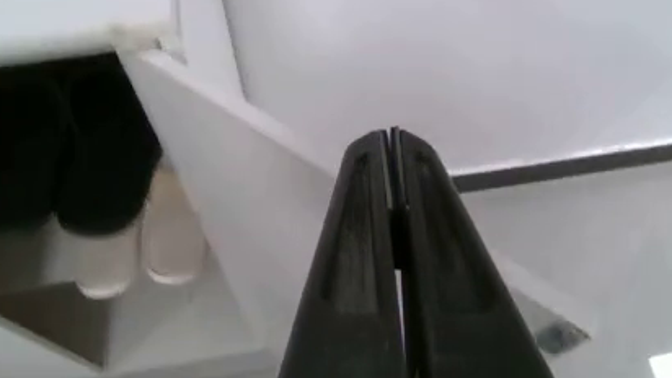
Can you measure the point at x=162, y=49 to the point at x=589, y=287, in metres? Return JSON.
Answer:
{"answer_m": 1.058}
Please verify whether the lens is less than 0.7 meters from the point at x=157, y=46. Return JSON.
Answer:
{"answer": true}
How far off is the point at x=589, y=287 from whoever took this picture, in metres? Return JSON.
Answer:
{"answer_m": 1.105}
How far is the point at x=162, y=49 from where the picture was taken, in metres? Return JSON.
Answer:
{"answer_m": 0.308}
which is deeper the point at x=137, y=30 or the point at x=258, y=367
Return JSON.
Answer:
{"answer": "point at x=258, y=367"}
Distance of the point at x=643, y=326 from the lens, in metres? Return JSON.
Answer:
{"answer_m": 1.069}
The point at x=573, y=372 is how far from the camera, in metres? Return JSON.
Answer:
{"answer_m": 1.030}
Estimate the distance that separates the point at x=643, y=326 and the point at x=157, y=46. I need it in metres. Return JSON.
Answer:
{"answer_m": 1.115}
